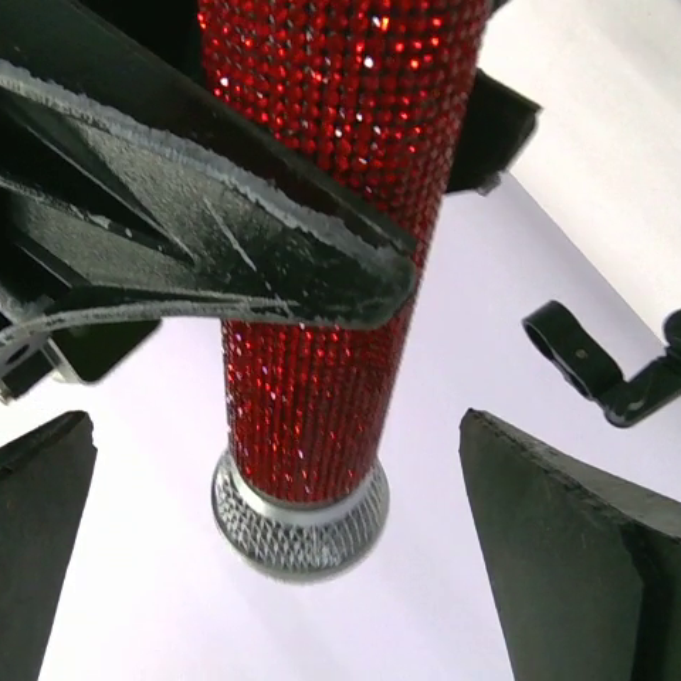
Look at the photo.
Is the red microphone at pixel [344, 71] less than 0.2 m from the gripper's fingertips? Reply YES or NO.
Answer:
YES
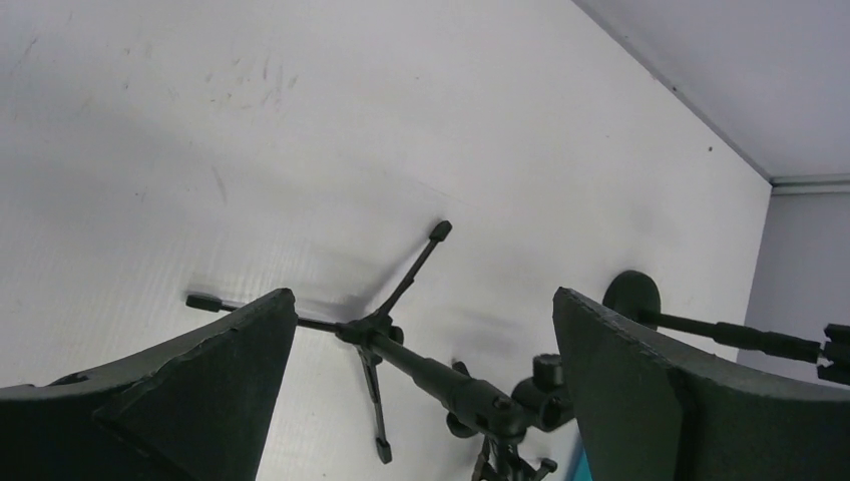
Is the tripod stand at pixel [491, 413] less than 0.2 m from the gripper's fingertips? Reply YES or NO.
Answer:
YES
